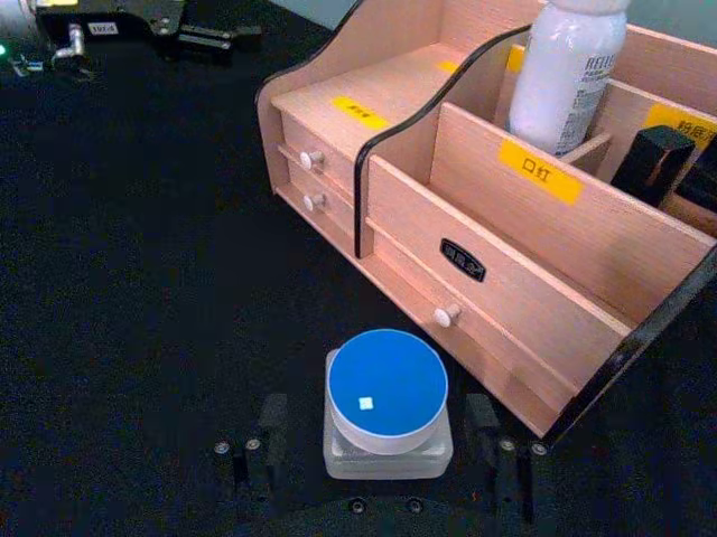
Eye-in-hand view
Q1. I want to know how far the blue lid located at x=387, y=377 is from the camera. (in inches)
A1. Somewhere near 7.8 inches.

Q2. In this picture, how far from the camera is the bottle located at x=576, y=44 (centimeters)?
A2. I'd say 20.6 centimeters.

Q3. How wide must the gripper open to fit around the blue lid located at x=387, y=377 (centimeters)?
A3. Around 5.3 centimeters across.

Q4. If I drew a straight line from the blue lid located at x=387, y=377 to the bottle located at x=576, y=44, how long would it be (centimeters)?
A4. Approximately 17.9 centimeters.

